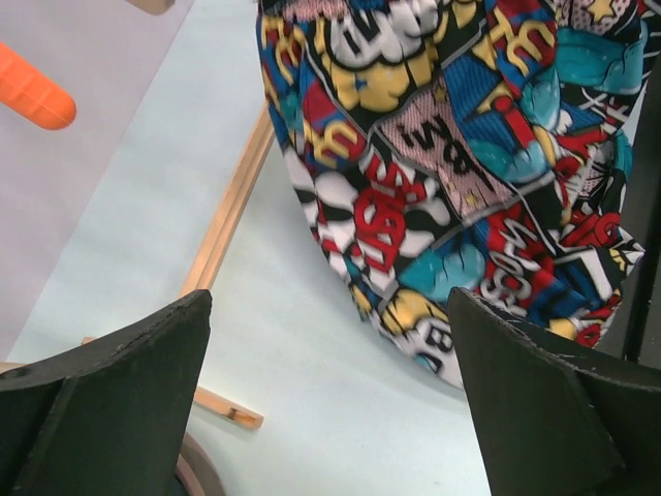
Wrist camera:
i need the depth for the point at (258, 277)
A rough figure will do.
~51 cm

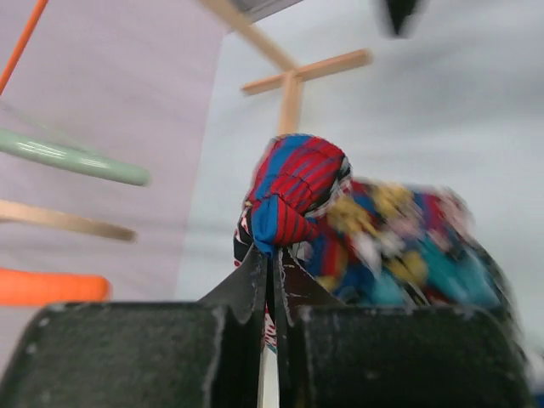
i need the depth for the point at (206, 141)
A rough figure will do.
~75 cm

